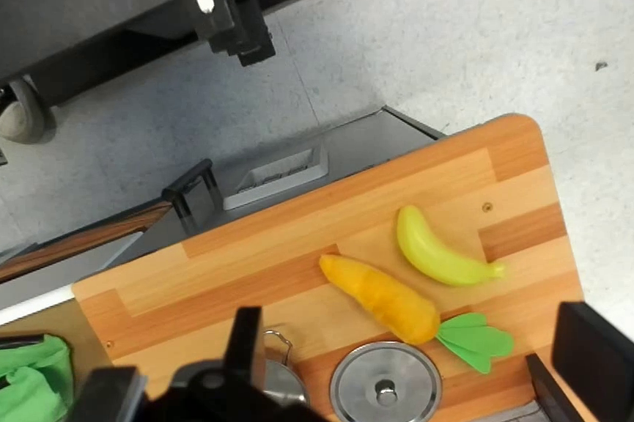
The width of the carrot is three centimetres.
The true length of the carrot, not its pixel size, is eleven centimetres.
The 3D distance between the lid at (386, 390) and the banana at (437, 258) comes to twelve centimetres.
